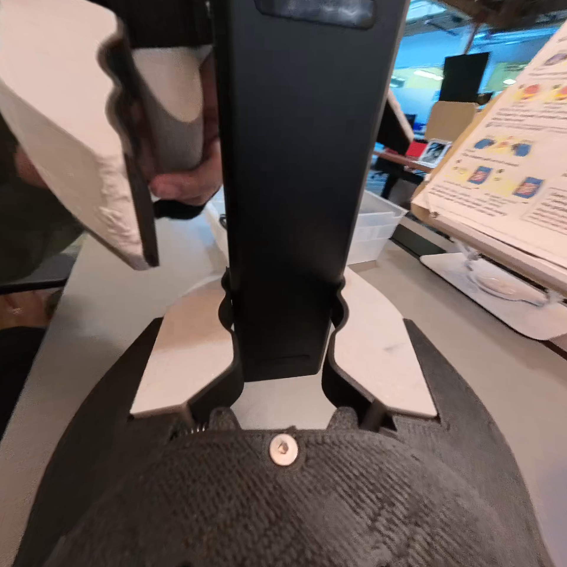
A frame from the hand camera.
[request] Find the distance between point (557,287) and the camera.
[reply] 0.278 meters
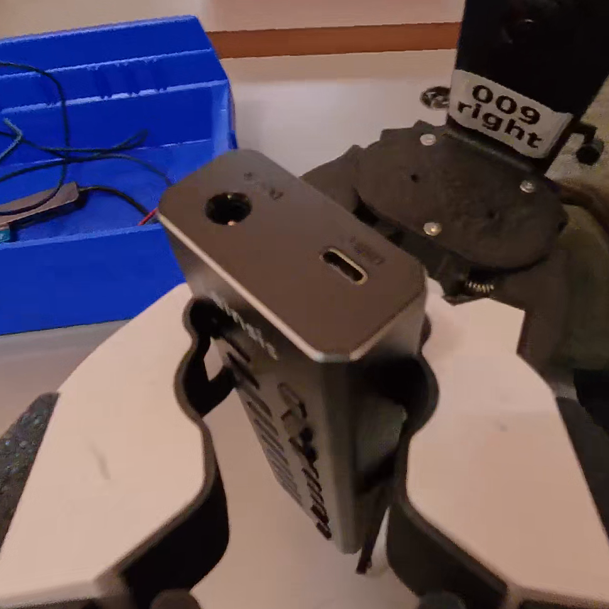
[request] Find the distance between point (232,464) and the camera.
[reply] 0.307 meters
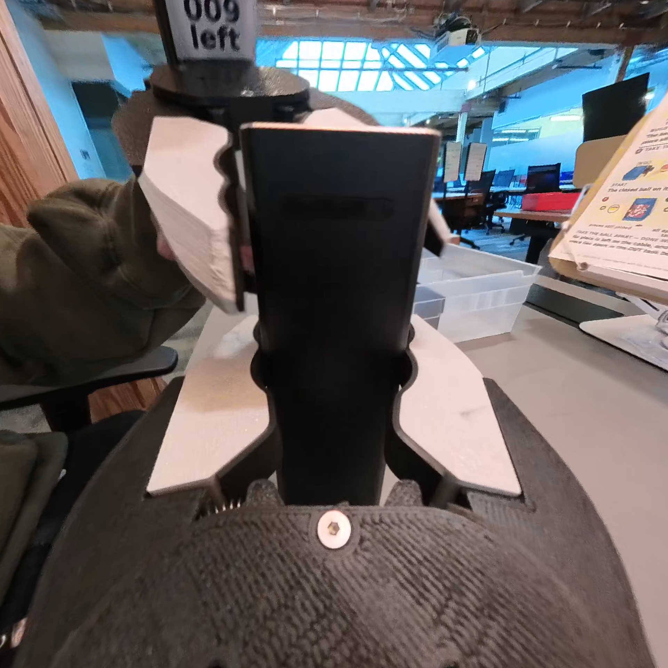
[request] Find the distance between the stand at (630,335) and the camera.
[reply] 0.395 meters
